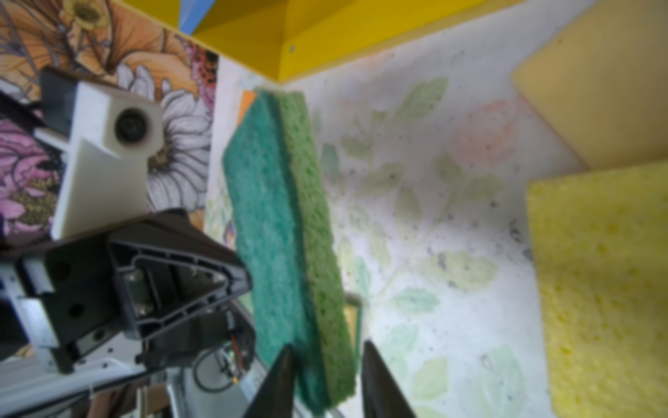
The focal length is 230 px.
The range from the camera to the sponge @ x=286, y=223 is 4 inches.
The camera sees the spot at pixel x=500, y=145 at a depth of 6 inches.
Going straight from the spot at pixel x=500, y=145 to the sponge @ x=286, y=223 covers 6 inches.
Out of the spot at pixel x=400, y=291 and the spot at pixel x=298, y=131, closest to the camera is the spot at pixel x=298, y=131.
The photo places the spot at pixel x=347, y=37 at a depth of 10 inches.
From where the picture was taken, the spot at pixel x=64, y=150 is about 5 inches away.
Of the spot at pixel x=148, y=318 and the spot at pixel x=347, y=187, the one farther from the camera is the spot at pixel x=347, y=187.
